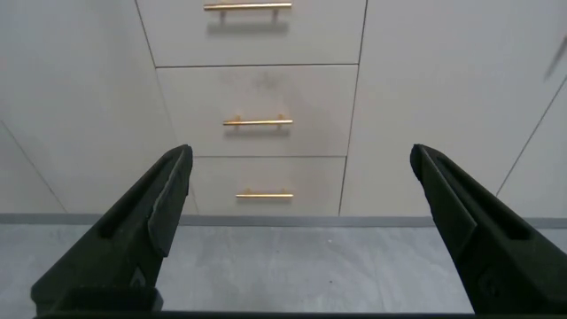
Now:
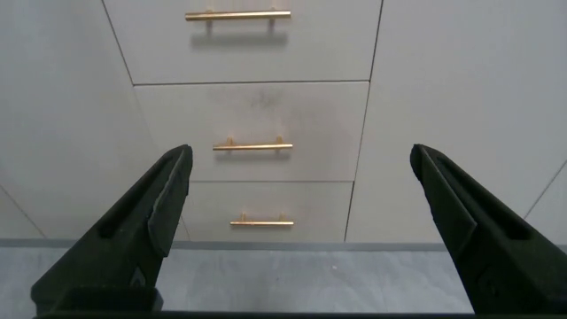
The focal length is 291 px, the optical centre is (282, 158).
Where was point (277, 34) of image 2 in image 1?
[280, 22]
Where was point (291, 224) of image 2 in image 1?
[291, 196]
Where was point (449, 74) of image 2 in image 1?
[426, 59]
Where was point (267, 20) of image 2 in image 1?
[271, 11]
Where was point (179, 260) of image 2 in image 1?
[188, 234]
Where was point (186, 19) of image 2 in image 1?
[204, 10]
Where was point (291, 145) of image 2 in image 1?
[291, 121]
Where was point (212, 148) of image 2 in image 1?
[222, 123]
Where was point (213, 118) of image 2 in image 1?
[223, 97]
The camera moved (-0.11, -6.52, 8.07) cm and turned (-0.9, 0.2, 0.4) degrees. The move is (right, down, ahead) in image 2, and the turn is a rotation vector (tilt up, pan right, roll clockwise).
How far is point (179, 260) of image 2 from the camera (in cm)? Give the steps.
Match in image 1: (188, 234)
Lens distortion: small
Without the rotation = (188, 234) rotated by (0.9, -0.2, -0.4) degrees = (188, 230)
Parallax in y = 230 - 260 = -30 px
Pixels from centre = 230 - 158 = 72 px
Depth = (focal length * move down - pixels from centre * move ahead) / parallax = (291 * (-6.52) - 72 * 8.07) / (-30) = (-1897.32 - 581.04) / (-30) = -2478.36 / (-30) = 82.6 cm
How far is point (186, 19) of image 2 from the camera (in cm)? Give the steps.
Match in image 1: (204, 10)
Lens distortion: small
Without the rotation = (204, 10) rotated by (0.9, -0.2, -0.4) degrees = (201, 5)
Parallax in x = 201 - 186 = 15 px
Pixels from centre = 201 - 282 = -81 px
Depth = (focal length * move right - pixels from centre * move ahead) / parallax = (291 * (-0.11) - (-81) * 8.07) / 15 = (-32.01 - (-653.67)) / 15 = 621.66 / 15 = 41.4 cm
